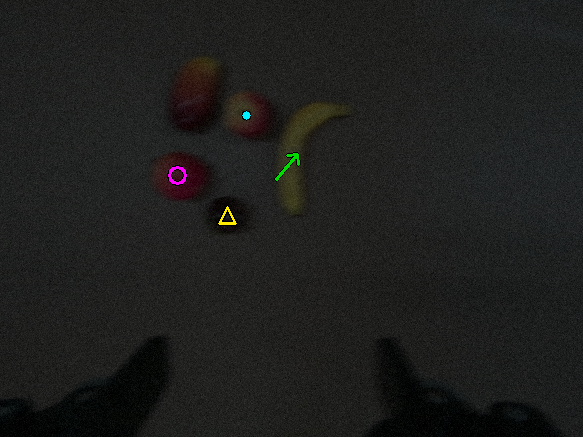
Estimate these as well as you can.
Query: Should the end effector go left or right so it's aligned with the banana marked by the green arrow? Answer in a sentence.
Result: Relative to the end effector, the banana marked by the green arrow falls on the right.
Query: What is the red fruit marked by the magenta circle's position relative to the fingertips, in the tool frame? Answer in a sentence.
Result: To touch the red fruit marked by the magenta circle, the robot must shift its gripper 16.9 cm to the left, 10.0 cm up and 38.6 cm forward.
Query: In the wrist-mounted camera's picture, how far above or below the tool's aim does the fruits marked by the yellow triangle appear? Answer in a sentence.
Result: Aligning the fingers with the fruits marked by the yellow triangle, as seen in the wrist camera, takes a vertical move of 3.9 cm up.
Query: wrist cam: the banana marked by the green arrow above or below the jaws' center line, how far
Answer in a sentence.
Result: To line the gripper up with the banana marked by the green arrow in its own frame, it must move 13.2 cm up.
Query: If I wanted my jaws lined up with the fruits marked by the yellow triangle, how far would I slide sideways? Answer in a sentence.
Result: I need to move sideways to line up with the fruits marked by the yellow triangle, and the move is 9.6 cm to the left.
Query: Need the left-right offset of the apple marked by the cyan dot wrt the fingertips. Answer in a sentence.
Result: Seen from the wrist camera, the apple marked by the cyan dot is offset from the fingertips by 6.2 cm to the left.
